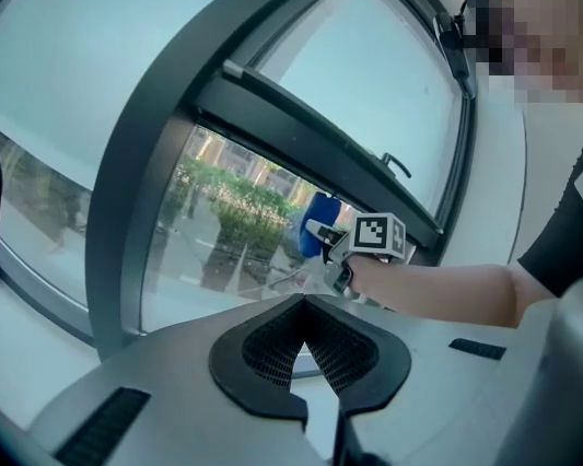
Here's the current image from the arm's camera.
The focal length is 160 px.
Measured from the camera, the surface at column 257, row 266 is 45.5 cm away.
Measured point to point, the surface at column 370, row 95 and the surface at column 338, row 113 are 12.4 cm apart.
Along the camera's viewing axis, the surface at column 213, row 229 is 37.7 cm out.
As for the surface at column 212, row 182 and the surface at column 248, row 135, the farther away is the surface at column 212, row 182.
From where the picture was taken, the surface at column 328, row 230 is about 30.6 cm away.
